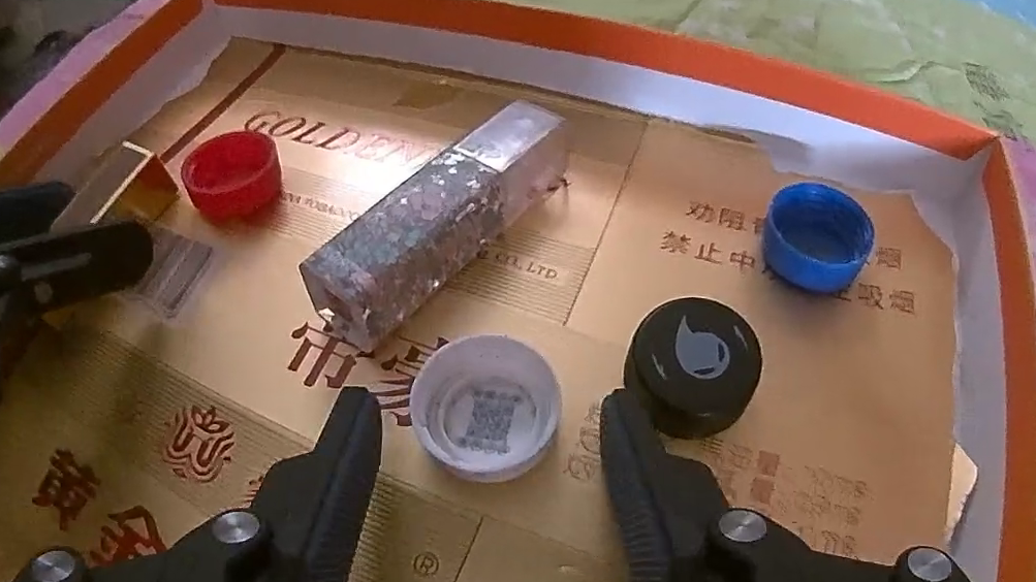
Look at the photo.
**Question:** To slide the white bottle cap at column 487, row 410 away from the blue cap at column 819, row 233, which way should I push it, right or left, from the camera's view?
**Answer:** left

**Question:** Which side of the red cap at column 228, row 178, right or left in the image, would need padding to protect it from a sideways knock against the black cap at column 693, row 354?
**Answer:** right

**Question:** Suppose the robot spins its wrist half a turn around the camera's viewing axis. Would the blue cap at column 819, row 233 then appear right or left of the white bottle cap at column 487, row 410?
**Answer:** left

**Question:** Suppose the picture is mirrored left-to-right. Is the black cap at column 693, row 354 then to the left or right of the red cap at column 228, row 178?
**Answer:** left

**Question:** If your eyes travel up the frame, which of the red cap at column 228, row 178 or the white bottle cap at column 487, row 410 is the final one they meet?
**Answer:** the red cap

